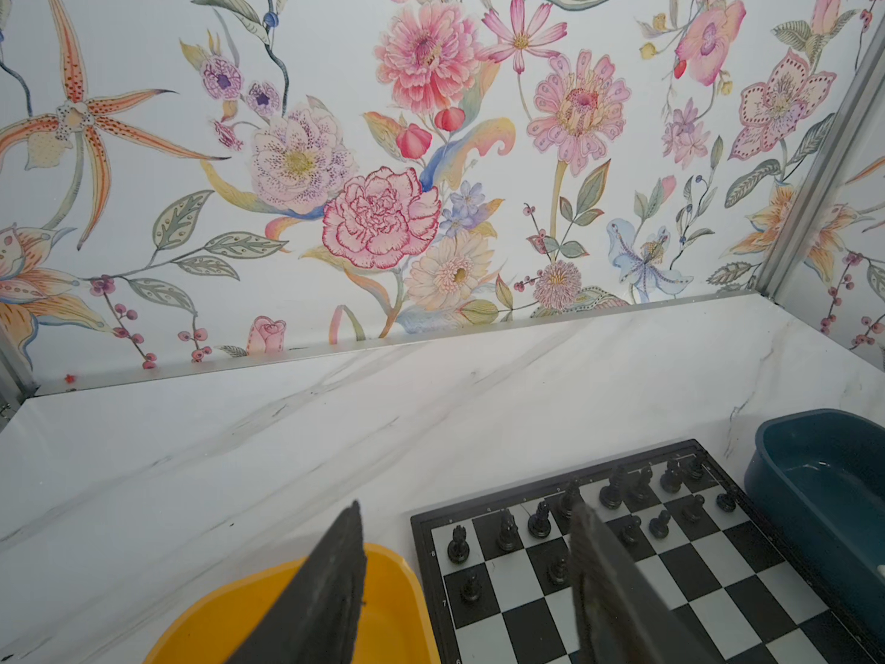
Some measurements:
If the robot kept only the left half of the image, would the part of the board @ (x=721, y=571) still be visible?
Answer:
No.
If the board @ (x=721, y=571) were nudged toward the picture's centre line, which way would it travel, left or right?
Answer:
Left.
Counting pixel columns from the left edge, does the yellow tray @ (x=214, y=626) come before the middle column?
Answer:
Yes.
